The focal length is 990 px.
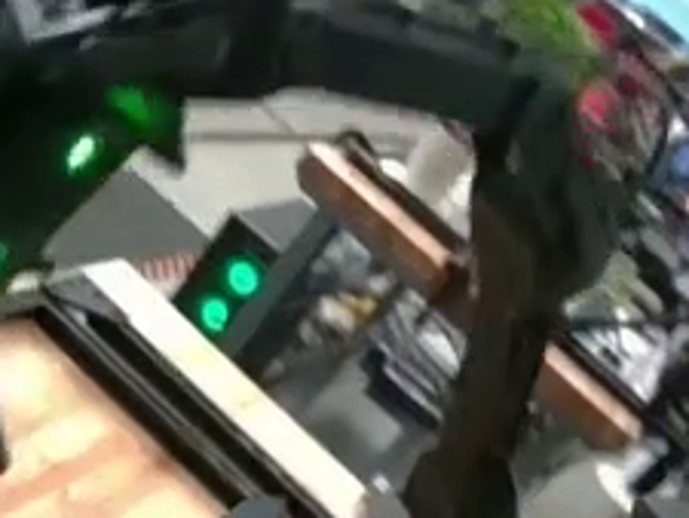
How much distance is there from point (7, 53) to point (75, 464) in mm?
426

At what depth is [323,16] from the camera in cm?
42.2

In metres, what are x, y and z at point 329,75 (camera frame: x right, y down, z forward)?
(-0.006, -0.077, 0.432)

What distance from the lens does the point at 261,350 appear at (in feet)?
7.54

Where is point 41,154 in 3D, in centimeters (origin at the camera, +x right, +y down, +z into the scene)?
(-11.1, -3.7, 37.5)

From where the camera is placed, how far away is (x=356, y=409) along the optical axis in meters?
2.57

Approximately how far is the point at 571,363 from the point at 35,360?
1274 millimetres

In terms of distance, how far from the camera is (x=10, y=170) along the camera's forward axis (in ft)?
1.23

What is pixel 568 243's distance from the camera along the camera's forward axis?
1.734ft

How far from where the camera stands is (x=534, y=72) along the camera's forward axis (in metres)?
0.50

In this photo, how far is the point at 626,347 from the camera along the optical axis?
2.08 meters

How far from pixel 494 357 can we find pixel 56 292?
1.369 feet

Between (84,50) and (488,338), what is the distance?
31.7 centimetres

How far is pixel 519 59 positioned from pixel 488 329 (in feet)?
0.57

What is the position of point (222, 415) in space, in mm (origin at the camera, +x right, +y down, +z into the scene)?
(-107, 138, 865)

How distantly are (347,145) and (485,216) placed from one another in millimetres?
1513

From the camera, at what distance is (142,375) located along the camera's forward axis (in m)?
0.84

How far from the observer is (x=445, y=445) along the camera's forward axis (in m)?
0.67
